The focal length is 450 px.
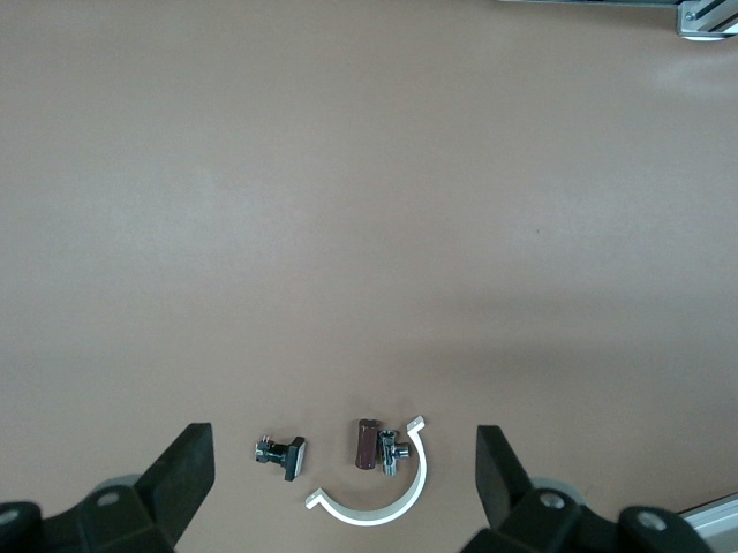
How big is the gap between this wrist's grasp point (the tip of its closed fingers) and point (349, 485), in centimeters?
51.7

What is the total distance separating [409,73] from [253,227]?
29.5cm

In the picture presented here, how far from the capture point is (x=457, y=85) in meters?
0.599

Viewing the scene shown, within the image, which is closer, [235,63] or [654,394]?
[235,63]

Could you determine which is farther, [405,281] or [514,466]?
[405,281]

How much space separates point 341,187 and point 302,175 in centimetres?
5.4

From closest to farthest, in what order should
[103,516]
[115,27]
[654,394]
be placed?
[103,516] → [115,27] → [654,394]

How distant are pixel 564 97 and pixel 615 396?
0.427 m

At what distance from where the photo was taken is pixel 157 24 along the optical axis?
578 mm

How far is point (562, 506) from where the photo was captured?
4.02 inches

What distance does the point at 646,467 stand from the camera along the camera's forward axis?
0.646 metres

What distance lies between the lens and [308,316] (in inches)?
24.06

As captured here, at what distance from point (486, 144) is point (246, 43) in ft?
1.134

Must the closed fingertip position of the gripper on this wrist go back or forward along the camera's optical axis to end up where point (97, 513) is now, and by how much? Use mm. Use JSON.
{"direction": "back", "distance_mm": 65}

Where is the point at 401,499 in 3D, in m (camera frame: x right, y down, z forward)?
(0.041, 0.307, 0.625)

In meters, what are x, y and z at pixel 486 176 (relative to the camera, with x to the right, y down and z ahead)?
(0.155, -0.143, 0.608)

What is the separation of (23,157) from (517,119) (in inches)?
25.88

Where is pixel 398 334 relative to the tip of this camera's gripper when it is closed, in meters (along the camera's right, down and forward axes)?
(0.046, 0.011, 0.453)

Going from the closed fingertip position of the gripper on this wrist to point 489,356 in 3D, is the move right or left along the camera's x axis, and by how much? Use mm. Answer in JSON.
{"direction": "right", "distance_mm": 174}

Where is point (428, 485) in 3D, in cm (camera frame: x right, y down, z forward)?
(7.9, 29.1, 63.3)

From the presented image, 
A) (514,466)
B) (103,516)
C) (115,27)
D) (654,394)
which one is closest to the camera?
(103,516)

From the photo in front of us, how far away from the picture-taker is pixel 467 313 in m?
0.620

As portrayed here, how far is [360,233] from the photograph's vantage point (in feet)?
1.990

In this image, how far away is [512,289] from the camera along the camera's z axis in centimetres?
62.0

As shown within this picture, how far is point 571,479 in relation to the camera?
642mm

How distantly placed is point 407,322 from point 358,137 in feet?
0.848

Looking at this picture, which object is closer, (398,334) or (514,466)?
(514,466)
